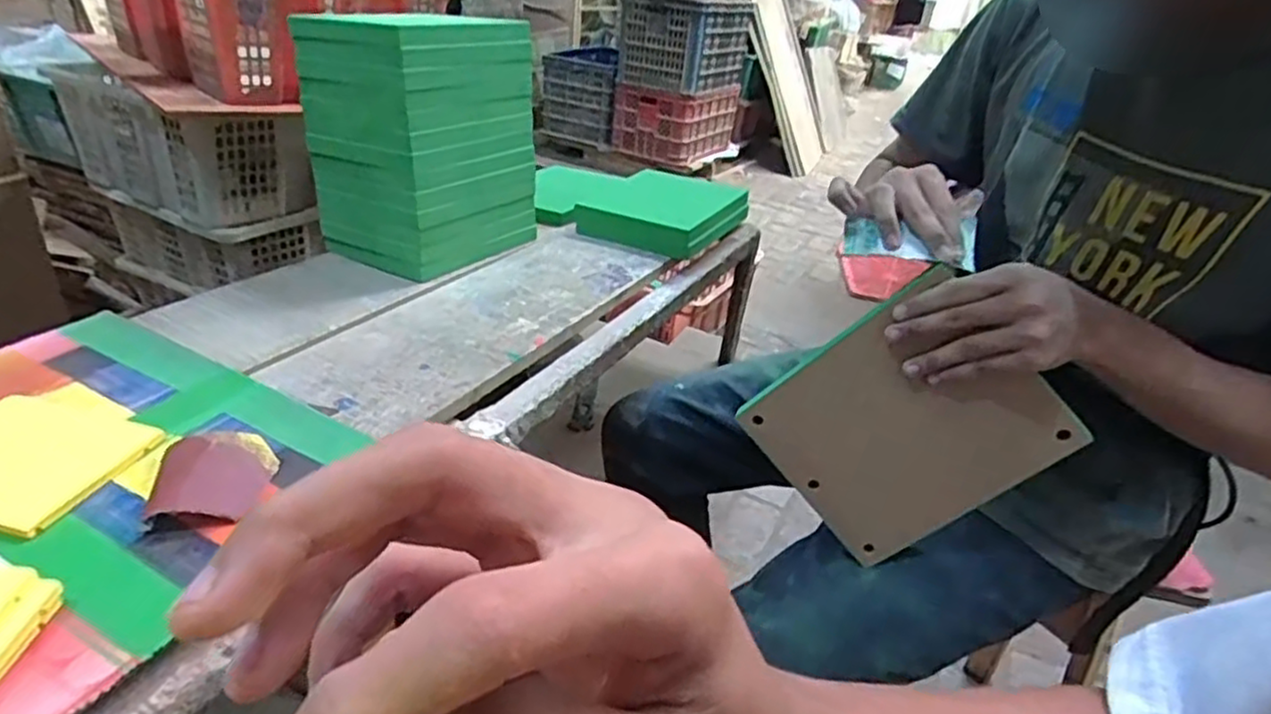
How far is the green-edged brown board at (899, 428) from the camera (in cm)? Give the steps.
Endpoints: (832, 531), (1044, 378)
True size ≈ 20.8 cm
Apparent size = √((1044 - 832)² + (531 - 378)²) = 261 px
Focal length ≈ 710 px
Distance = focal length × true size / apparent size = 710 × 20.8 / 261 = 56.6 cm
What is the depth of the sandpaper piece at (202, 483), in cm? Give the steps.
Endpoints: (155, 477), (276, 472)
True size ≈ 8.4 cm
Apparent size = √((276 - 155)² + (477 - 472)²) = 121 px
Distance = focal length × true size / apparent size = 710 × 8.4 / 121 = 49.3 cm
